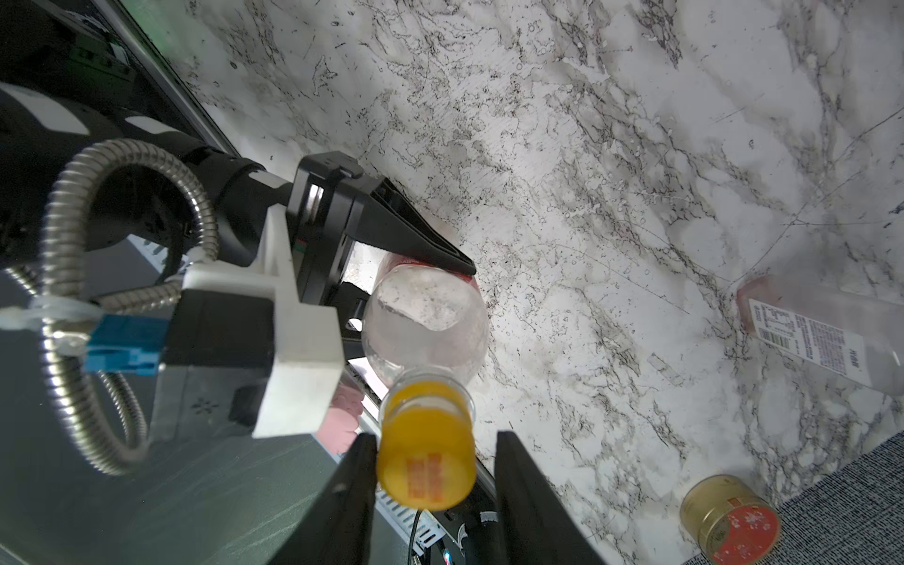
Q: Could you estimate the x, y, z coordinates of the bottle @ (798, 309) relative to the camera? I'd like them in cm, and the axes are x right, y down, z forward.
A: 33.8, 3.1, 29.8
